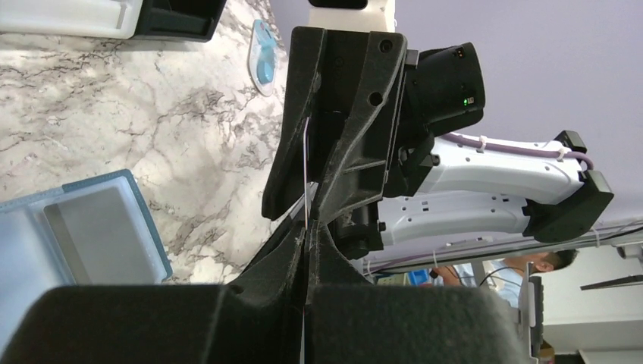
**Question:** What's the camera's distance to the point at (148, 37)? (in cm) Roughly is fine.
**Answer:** 30 cm

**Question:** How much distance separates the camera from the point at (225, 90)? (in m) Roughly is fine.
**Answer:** 0.45 m

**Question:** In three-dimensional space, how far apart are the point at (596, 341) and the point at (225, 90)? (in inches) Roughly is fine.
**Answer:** 138 in

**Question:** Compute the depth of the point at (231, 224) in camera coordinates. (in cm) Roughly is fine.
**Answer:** 40 cm

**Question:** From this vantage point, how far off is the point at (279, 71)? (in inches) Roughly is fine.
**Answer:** 25 in

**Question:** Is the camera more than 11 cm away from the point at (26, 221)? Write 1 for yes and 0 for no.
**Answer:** 1

